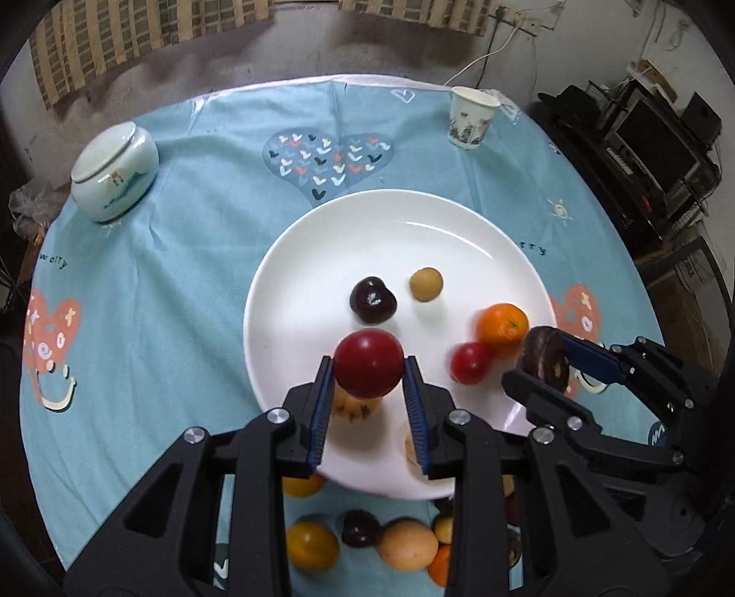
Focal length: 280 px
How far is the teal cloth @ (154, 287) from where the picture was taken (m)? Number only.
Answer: 0.211
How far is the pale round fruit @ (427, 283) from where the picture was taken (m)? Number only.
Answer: 0.221
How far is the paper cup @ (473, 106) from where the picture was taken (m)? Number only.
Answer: 0.298
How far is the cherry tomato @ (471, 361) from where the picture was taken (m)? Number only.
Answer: 0.190
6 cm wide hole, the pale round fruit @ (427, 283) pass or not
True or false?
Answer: true
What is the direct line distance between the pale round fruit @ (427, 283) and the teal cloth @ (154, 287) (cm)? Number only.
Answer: 24.9
